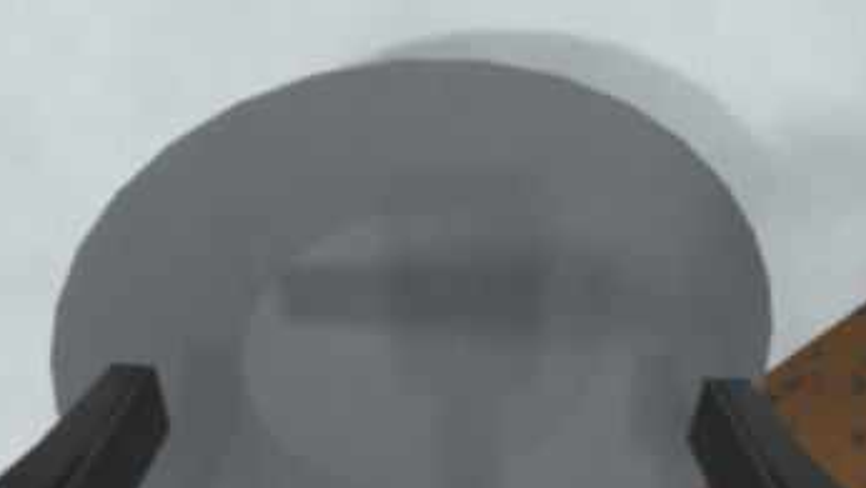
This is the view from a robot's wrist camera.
(1) How far apart sideways are the gripper tips and the spot at pixel (774,181), and in what direction in m? Roughly is fine.
Solution: right by 0.08 meters
(2) how far till the fingertips are even with the plate at (416,334)
[m] Roughly is fine.
Solution: 0.04 meters
(3) how far is the spot at pixel (774,181) off the gripper line vertically in the hand cam
[m] Roughly is fine.
Solution: up by 0.02 meters
(4) What's the depth of the spot at pixel (774,181) in this frame in m? Roughly is fine.
Solution: 0.13 meters
